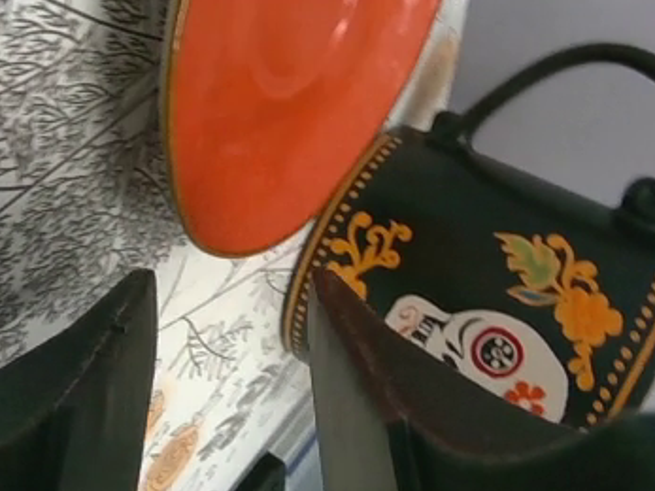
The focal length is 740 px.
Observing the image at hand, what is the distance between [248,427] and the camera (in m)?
0.299

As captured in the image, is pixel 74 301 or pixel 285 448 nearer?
pixel 74 301

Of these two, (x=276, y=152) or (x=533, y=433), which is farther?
(x=276, y=152)

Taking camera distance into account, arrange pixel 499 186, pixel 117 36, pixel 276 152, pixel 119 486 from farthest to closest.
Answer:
pixel 499 186 > pixel 276 152 > pixel 117 36 > pixel 119 486

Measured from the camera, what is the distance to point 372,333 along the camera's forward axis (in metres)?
0.110

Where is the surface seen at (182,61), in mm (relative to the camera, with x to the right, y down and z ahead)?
(-24, -31, 121)

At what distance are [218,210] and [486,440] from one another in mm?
93

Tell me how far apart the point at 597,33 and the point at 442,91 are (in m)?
0.079

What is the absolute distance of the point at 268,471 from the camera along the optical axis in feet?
1.154

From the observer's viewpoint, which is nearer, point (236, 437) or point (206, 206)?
point (206, 206)

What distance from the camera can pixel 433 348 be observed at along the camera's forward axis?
239 mm

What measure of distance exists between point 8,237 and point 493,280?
0.152 m

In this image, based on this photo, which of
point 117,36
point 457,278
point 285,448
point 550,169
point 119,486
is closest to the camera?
point 119,486

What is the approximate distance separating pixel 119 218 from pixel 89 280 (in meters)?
0.015

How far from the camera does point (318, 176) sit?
19.1 cm

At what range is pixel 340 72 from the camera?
18.6 cm

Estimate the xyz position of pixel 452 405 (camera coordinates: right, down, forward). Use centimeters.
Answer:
(1.3, 1.7, 8.5)

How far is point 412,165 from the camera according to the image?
261mm

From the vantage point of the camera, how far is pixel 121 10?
0.414 feet

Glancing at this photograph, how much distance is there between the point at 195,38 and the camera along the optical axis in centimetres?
12.3

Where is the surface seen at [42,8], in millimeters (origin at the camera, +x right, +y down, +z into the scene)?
(-45, -37, 110)

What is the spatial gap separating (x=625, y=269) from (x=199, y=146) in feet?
0.491
